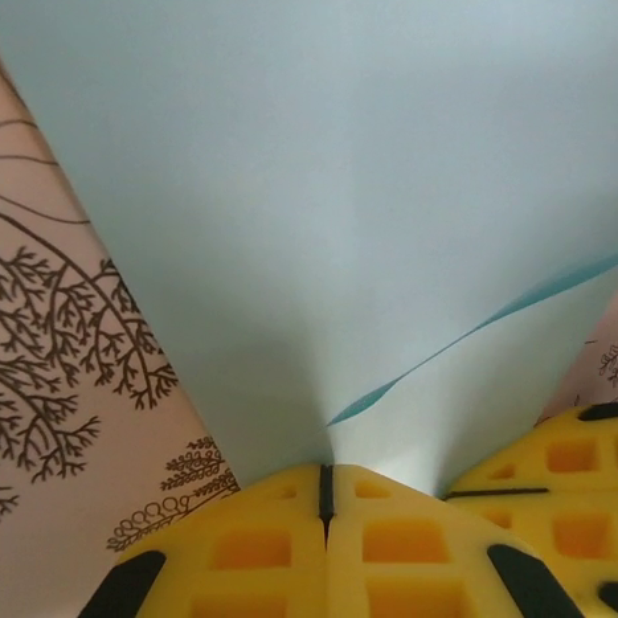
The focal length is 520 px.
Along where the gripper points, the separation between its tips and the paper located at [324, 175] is 6 millimeters.
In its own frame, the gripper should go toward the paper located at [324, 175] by 0 millimeters to the left and 56 millimeters up.
